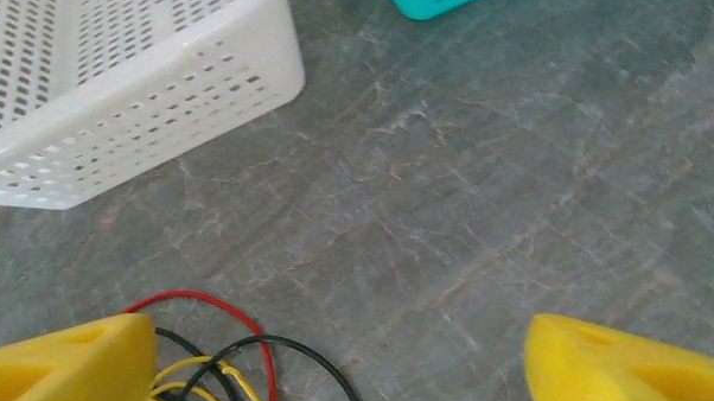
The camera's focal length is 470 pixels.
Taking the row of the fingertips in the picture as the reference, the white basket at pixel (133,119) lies above it.
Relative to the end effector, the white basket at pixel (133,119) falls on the left.
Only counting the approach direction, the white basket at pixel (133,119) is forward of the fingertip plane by 15.3 cm.
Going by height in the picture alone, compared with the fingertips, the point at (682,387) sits lower.
